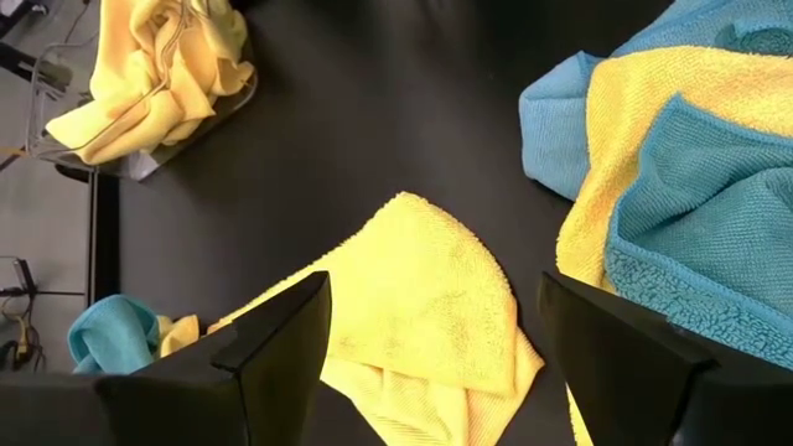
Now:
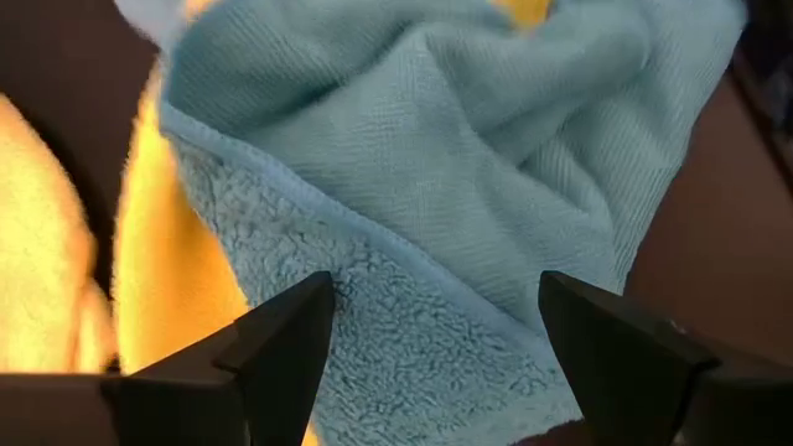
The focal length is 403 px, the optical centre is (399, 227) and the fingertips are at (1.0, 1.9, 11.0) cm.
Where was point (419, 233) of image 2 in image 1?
[779, 303]
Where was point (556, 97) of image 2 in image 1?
out of view
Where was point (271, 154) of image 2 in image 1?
[673, 258]
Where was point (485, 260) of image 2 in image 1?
out of view
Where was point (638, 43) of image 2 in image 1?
out of view
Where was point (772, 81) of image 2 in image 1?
out of view
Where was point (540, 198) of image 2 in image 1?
out of view
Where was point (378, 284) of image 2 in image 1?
[749, 333]
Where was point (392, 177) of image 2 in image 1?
[752, 268]
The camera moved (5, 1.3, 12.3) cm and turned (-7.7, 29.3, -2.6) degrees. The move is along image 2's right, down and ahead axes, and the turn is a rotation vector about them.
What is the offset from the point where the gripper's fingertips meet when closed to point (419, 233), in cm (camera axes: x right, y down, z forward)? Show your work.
In image 1: (779, 303)
Lens distortion: too large to triangulate
Depth: about 11.1 cm
Right of the camera = (x - centre x) * depth / focal length = (419 - 399) * 11.1 / 403 = 0.6 cm
Down from the camera = (y - centre y) * depth / focal length = (233 - 227) * 11.1 / 403 = 0.2 cm
From the fingertips = (right, down, depth) - fingertips = (0.6, 0.2, 11.1) - (1.0, 1.9, 11.0) = (-0.4, -1.7, 0.1) cm
If I closed now, would that point be between the fingertips? maybe
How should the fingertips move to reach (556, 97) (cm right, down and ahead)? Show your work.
In image 1: out of view, so can't triangulate
Depth: about 12.7 cm
Right of the camera = (x - centre x) * depth / focal length = (556 - 399) * 12.7 / 403 = 4.9 cm
Down from the camera = (y - centre y) * depth / focal length = (97 - 227) * 12.7 / 403 = -4.1 cm
From the fingertips = (right, down, depth) - fingertips = (4.9, -4.1, 12.7) - (1.0, 1.9, 11.0) = (3.9, -6.0, 1.7) cm
If I closed now, would that point be between the fingertips? no
